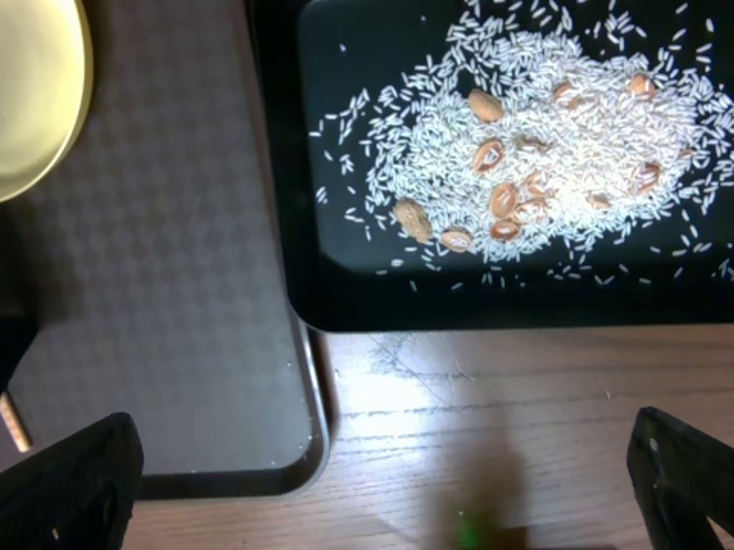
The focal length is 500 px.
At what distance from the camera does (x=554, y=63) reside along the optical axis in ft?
0.830

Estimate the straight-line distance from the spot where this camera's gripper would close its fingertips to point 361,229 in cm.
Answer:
20.8

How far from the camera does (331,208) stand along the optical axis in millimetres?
293

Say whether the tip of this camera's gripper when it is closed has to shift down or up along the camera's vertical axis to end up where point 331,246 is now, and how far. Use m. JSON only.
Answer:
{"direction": "up", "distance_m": 0.051}

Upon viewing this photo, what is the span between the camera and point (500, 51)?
0.256 meters

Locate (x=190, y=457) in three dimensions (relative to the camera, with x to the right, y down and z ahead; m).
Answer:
(-0.126, 0.131, 0.356)

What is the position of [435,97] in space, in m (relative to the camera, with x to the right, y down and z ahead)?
(0.037, -0.096, 0.267)

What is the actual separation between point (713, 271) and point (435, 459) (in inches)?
7.91

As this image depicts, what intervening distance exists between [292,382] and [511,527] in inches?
7.00

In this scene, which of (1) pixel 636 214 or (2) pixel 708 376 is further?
(2) pixel 708 376

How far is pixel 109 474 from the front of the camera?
0.087 m

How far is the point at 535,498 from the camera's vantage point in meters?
0.325

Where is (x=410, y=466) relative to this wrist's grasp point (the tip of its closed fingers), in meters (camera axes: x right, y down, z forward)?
(0.028, 0.094, 0.238)

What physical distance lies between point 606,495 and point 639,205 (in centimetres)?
18.8

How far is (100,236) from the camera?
32.0cm

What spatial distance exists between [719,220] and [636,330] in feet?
0.243

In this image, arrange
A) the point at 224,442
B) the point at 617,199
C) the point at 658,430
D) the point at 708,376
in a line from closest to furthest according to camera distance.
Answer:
the point at 658,430 < the point at 617,199 < the point at 708,376 < the point at 224,442

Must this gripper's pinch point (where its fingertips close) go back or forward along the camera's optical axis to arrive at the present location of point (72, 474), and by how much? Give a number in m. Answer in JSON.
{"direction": "back", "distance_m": 0.017}

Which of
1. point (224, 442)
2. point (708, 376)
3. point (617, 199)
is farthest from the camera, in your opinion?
point (224, 442)

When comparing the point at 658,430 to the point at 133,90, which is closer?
the point at 658,430

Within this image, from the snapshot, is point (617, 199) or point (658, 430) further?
point (617, 199)

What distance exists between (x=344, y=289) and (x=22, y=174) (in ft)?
0.703

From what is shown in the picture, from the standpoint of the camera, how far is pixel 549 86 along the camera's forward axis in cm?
25.6

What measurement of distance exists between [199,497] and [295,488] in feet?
0.247

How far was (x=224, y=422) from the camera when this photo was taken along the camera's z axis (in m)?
0.343

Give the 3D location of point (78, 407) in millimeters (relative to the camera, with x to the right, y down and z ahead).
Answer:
(-207, 95, 359)

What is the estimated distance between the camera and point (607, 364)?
294 millimetres
